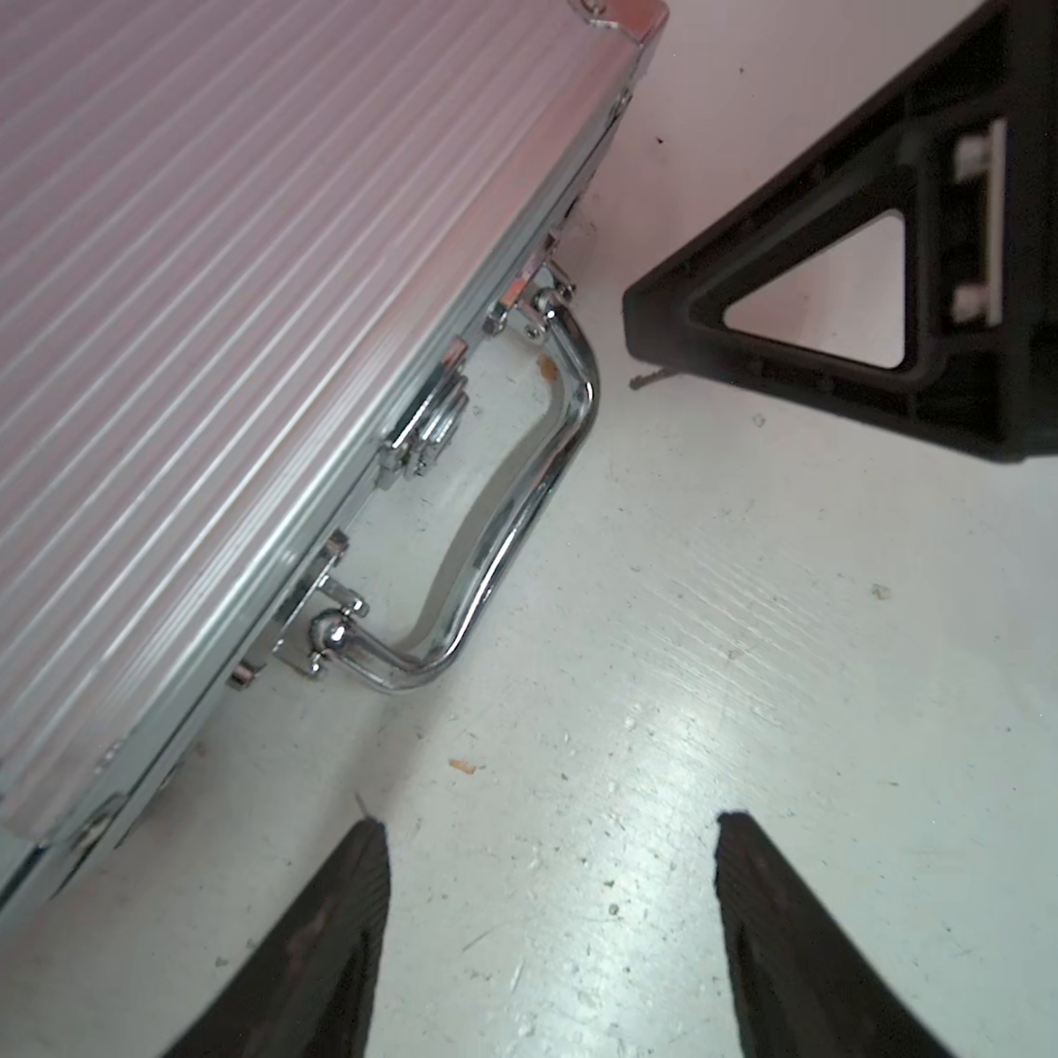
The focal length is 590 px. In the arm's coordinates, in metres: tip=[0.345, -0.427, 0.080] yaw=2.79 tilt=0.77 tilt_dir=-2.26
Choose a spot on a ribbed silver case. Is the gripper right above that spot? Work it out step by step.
Ribbed silver case: at (104, 255)
Going straight down, the gripper lands at: (468, 790)
Offset right in the picture ≈ -0.074 m
Offset up in the picture ≈ 0.089 m
Picture right, in the arm's axes = (cos(yaw), sin(yaw)) = (cos(2.79), sin(2.79)) = (-0.939, 0.344)
Picture up, in the arm's axes = (-sin(yaw), cos(yaw)) = (-0.344, -0.939)
Move = offset right × picture right + offset up × picture up = -0.074 × (-0.939, 0.344) + 0.089 × (-0.344, -0.939) = (0.039, -0.109) m
Target = tip + move = (0.345, -0.427) + (0.039, -0.109) = (0.384, -0.536) m
Length of the move = √(0.039² + (-0.109)²) = 0.116 m
Lined up (within 0.02 m)? 0.116 ≥ 0.02, so no
